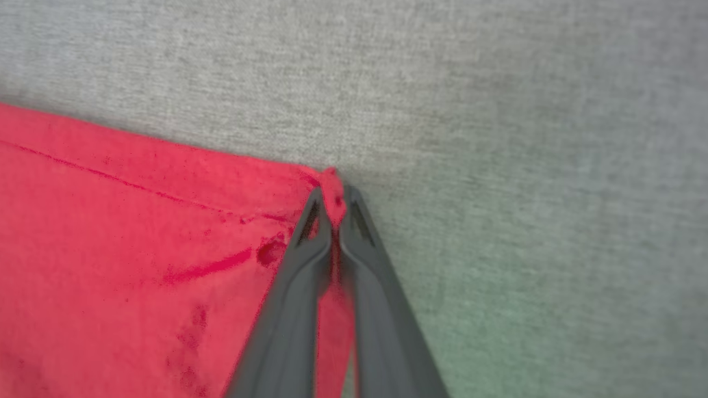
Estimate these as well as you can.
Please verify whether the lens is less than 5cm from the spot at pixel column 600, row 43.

no

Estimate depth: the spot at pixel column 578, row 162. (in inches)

Approximately 3.6in.

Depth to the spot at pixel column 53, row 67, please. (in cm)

Roughly 10.8cm from the viewpoint.

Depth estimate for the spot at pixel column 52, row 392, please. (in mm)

Maybe 114mm.

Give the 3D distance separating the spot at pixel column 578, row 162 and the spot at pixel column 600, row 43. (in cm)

Estimated: 3.2cm.

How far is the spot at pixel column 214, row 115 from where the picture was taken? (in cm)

The depth is 10.1cm.

